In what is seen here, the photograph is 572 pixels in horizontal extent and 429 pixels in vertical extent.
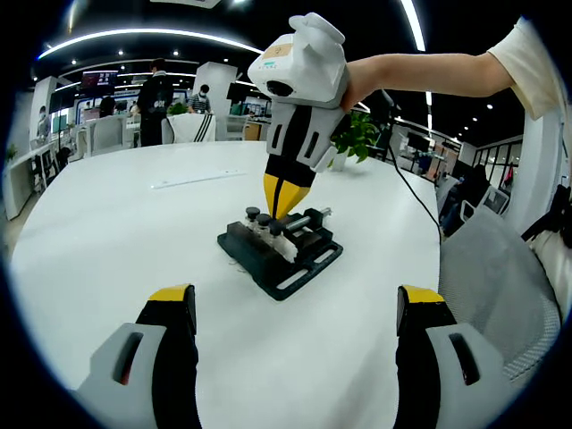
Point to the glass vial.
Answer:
(284, 246)

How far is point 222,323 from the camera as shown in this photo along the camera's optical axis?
147 mm

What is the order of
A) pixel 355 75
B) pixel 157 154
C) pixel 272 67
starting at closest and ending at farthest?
1. pixel 272 67
2. pixel 355 75
3. pixel 157 154

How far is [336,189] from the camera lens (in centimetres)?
59.9

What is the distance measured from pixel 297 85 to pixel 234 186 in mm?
379

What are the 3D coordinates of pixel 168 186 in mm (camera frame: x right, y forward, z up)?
(-309, 391, 54)

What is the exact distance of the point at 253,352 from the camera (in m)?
0.13

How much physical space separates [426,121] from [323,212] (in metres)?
6.47

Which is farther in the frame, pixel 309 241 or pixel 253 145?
pixel 253 145

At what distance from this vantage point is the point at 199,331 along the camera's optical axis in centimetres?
13.3

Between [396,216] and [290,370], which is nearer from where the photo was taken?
[290,370]

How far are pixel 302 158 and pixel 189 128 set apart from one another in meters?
1.11

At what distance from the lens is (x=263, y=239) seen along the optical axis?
0.705 ft

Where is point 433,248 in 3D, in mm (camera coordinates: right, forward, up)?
(342, 358, -97)

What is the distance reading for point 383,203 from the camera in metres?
0.57

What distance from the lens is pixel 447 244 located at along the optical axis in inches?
13.84

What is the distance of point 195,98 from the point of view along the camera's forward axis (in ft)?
10.16

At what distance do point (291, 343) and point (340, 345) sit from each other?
0.05 m
